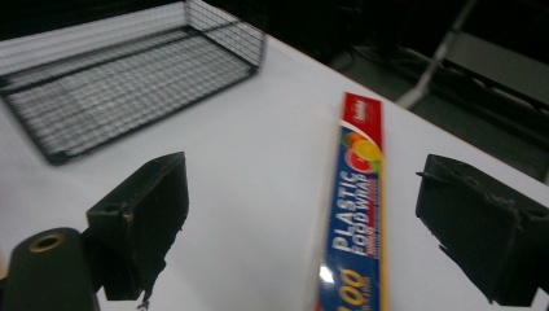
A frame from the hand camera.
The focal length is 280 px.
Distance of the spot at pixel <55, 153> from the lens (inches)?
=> 12.3
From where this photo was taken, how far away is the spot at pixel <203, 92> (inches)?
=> 16.5
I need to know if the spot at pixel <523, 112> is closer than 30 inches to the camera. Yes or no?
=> no
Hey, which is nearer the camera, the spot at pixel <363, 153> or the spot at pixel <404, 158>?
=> spot at pixel <363, 153>
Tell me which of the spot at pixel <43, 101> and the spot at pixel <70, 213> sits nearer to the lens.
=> spot at pixel <70, 213>
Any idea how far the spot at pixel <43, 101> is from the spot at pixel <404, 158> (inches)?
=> 19.2
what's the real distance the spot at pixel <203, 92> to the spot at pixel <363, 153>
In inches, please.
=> 9.8
